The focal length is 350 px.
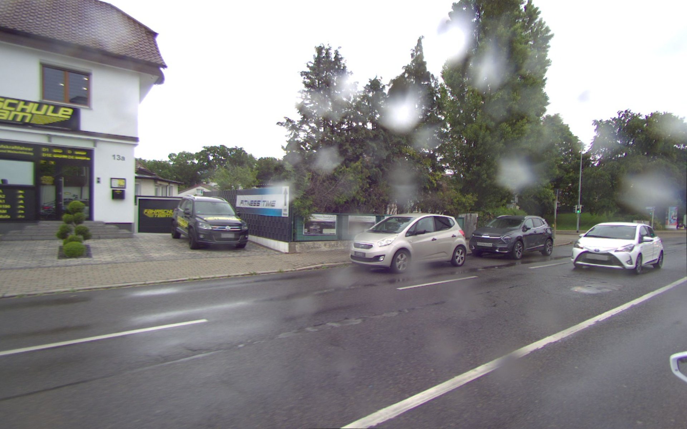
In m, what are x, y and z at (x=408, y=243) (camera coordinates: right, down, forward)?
(1.73, 0.72, 9.71)

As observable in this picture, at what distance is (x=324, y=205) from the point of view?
1302 cm

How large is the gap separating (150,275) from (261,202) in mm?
6173

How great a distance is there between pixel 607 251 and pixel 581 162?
190 ft

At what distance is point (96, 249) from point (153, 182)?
2355 centimetres

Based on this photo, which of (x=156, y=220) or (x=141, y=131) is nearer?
(x=141, y=131)

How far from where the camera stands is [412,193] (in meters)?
15.8

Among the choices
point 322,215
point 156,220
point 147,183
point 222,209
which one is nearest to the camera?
point 222,209

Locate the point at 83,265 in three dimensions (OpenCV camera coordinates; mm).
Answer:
(-6073, 1066, 8151)

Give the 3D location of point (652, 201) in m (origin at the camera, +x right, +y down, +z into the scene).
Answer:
(44.72, -2.26, 51.35)

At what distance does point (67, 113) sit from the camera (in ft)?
41.7

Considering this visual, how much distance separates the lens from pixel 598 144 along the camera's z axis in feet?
185

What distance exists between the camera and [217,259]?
387 inches

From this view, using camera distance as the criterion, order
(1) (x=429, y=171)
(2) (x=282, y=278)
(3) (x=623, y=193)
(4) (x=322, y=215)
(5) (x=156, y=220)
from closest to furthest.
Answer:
1. (2) (x=282, y=278)
2. (4) (x=322, y=215)
3. (1) (x=429, y=171)
4. (5) (x=156, y=220)
5. (3) (x=623, y=193)

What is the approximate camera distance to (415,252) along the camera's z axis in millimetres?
9929

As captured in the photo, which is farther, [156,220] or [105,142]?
[156,220]

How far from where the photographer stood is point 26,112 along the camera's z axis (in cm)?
1200

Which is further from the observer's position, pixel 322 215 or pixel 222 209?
pixel 322 215

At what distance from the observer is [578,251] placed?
11.6m

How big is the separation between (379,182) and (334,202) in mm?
2548

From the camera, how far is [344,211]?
13604mm

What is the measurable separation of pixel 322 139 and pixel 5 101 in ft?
34.9

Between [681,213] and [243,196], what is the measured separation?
6667 cm
